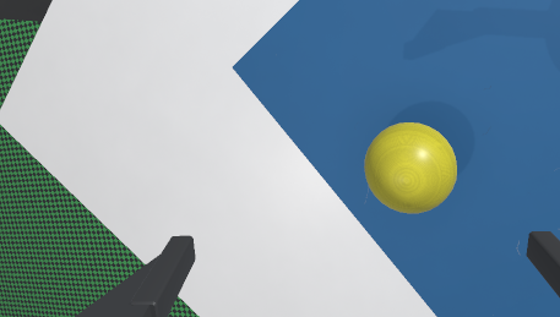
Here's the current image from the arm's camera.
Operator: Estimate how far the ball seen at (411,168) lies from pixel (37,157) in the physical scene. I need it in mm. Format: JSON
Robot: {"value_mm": 352}
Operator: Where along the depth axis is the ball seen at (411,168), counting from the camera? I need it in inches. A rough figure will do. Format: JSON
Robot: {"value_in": 9}
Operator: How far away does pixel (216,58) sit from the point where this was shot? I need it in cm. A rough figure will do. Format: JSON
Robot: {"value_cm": 32}
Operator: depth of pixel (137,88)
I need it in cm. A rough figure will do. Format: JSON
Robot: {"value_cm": 35}
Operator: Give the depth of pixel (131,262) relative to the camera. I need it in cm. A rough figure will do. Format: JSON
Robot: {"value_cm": 144}
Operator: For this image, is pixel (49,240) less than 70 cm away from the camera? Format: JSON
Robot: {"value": false}
